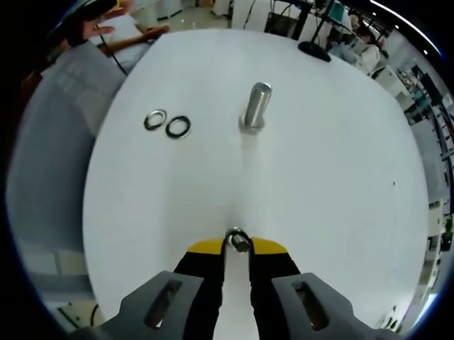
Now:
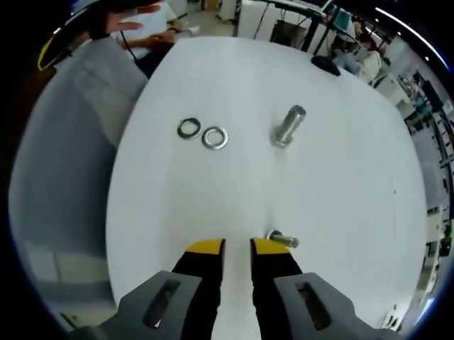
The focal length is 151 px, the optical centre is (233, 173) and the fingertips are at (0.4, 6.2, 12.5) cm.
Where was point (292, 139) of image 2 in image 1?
[264, 123]
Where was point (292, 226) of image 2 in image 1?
[273, 221]
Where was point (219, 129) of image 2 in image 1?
[185, 118]
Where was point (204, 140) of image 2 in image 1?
[168, 130]
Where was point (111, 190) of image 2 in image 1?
[87, 186]
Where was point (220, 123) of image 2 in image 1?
[189, 113]
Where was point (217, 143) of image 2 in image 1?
[181, 132]
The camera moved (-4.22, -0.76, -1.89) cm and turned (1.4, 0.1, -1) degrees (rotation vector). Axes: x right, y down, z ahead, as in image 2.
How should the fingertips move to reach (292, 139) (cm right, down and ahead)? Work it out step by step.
Match in image 1: (264, 123)
Lens distortion: too large to triangulate
Estimated depth ≈ 19.3 cm
Right of the camera ≈ 8.2 cm
Down from the camera ≈ -4.7 cm
From the fingertips = (right, down, depth) − fingertips = (8.2, -4.7, 19.3) − (0.4, 6.2, 12.5) = (7.8, -10.9, 6.8) cm
Between the fingers? no
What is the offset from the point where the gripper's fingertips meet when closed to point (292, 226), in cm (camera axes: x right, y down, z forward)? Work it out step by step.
Match in image 1: (273, 221)
Lens distortion: too large to triangulate
Estimated depth ≈ 16.7 cm
Right of the camera ≈ 7.3 cm
Down from the camera ≈ 6.6 cm
From the fingertips = (right, down, depth) − fingertips = (7.3, 6.6, 16.7) − (0.4, 6.2, 12.5) = (6.9, 0.4, 4.2) cm
Between the fingers? no
